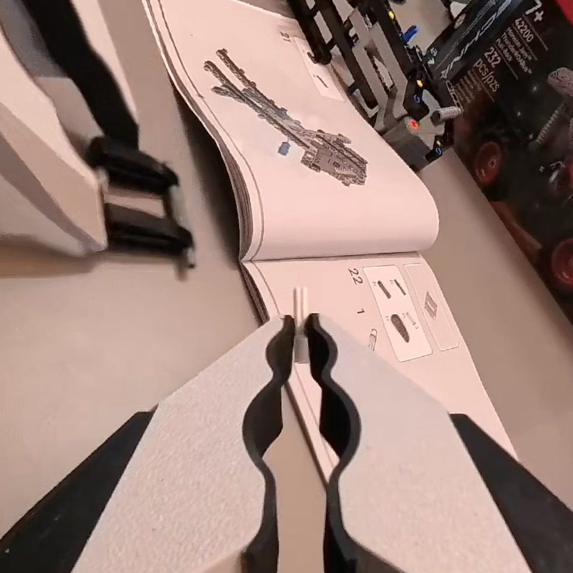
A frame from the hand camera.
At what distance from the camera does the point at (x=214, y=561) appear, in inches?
2.4 in
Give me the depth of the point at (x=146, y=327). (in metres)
0.189 m
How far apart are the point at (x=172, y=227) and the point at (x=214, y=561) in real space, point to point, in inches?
6.3 in
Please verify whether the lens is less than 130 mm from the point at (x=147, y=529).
yes
